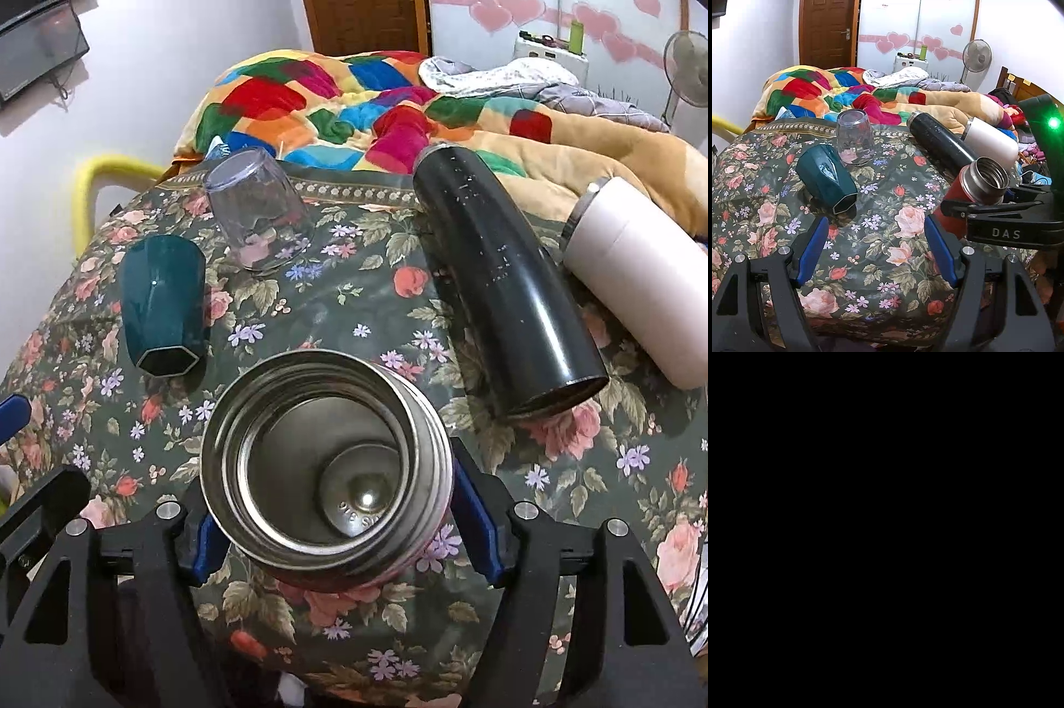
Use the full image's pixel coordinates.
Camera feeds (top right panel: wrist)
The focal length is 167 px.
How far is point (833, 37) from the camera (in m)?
1.801
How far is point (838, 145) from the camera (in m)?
0.290
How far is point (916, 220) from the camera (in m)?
0.233
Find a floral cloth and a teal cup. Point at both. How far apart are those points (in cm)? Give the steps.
Floral cloth: pixel (876, 244), depth ≈ 20.7 cm
Teal cup: pixel (827, 179), depth ≈ 20.5 cm
Gap in the image plane ≈ 10.6 cm
Depth gap = 20.7 - 20.5 = 0.2 cm
Total distance = √(gap in the image plane² + depth gap²) = √(10.6² + 0.2²) = 10.6 cm
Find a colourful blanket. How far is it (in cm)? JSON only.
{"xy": [849, 92], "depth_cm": 75.2}
